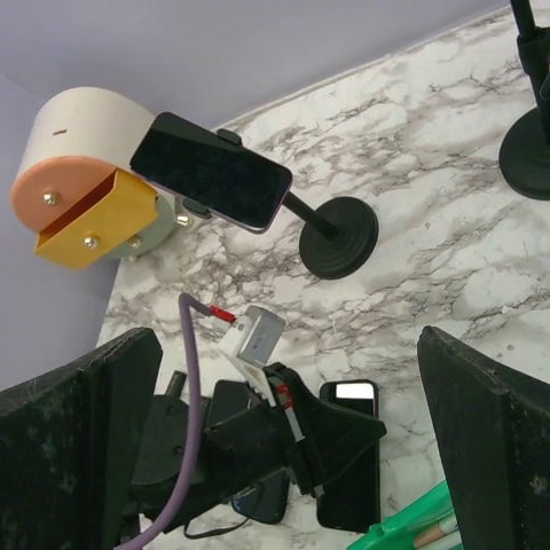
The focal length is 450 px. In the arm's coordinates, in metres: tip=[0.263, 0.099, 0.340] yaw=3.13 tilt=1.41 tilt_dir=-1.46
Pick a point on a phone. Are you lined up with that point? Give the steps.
Phone: pixel (181, 157)
Spot straight below the gripper: (519, 447)
Offset right in the image ≈ -0.191 m
Offset up in the image ≈ 0.249 m
Image right, in the arm's axes = (cos(yaw), sin(yaw)) = (cos(3.13), sin(3.13)) = (-1.000, 0.012)
Image up, in the arm's axes = (-sin(yaw), cos(yaw)) = (-0.012, -1.000)
Move = offset right * image right + offset up * image up = -0.191 * (-1.000, 0.012) + 0.249 * (-0.012, -1.000) = (0.188, -0.251) m
Target = tip + move = (0.263, 0.099) + (0.188, -0.251) = (0.451, -0.152) m
Length of the move = sqrt(0.188^2 + (-0.251)^2) = 0.314 m
Lined up (within 0.02 m)? 0.314 >= 0.02, so no
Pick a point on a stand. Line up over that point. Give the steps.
Stand: pixel (545, 163)
Spot straight below the gripper: (519, 447)
Offset right in the image ≈ 0.088 m
Offset up in the image ≈ 0.254 m
Image right, in the arm's axes = (cos(yaw), sin(yaw)) = (cos(3.13), sin(3.13)) = (-1.000, 0.012)
Image up, in the arm's axes = (-sin(yaw), cos(yaw)) = (-0.012, -1.000)
Move = offset right * image right + offset up * image up = 0.088 * (-1.000, 0.012) + 0.254 * (-0.012, -1.000) = (-0.091, -0.253) m
Target = tip + move = (0.263, 0.099) + (-0.091, -0.253) = (0.172, -0.154) m
Length of the move = sqrt((-0.091)^2 + (-0.253)^2) = 0.269 m
Already lined up (within 0.02 m)? 0.269 >= 0.02, so no
